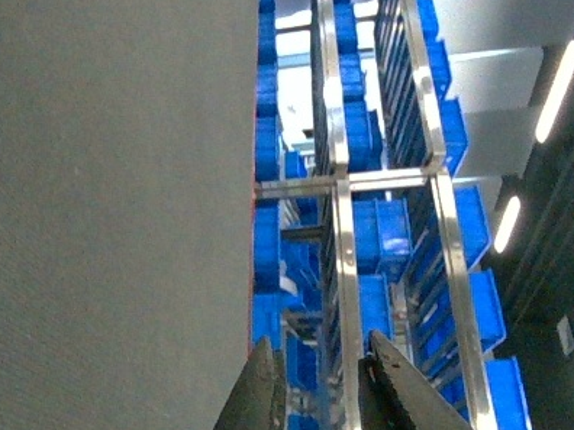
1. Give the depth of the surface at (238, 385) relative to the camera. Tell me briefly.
Estimated at 84 mm.
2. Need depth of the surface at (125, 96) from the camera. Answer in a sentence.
It's roughly 407 mm from the lens.
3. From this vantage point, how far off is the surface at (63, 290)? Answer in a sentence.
Its depth is about 297 mm.
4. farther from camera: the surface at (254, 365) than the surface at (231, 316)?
No.
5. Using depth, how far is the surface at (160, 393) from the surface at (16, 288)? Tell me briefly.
Close to 216 mm.
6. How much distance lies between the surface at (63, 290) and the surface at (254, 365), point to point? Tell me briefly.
Roughly 239 mm.
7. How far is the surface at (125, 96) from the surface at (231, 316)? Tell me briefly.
~390 mm
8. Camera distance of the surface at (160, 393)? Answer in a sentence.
I'd estimate 444 mm.
